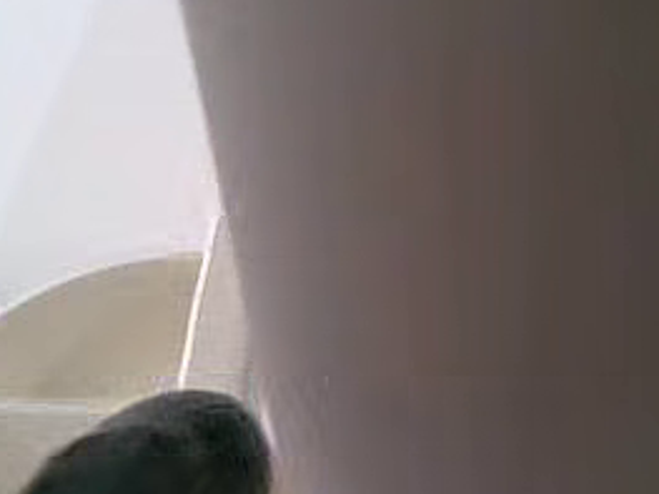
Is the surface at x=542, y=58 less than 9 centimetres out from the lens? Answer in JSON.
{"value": true}
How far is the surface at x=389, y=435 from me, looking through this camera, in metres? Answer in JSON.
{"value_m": 0.053}
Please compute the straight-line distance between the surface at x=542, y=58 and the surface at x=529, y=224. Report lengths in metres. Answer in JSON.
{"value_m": 0.008}
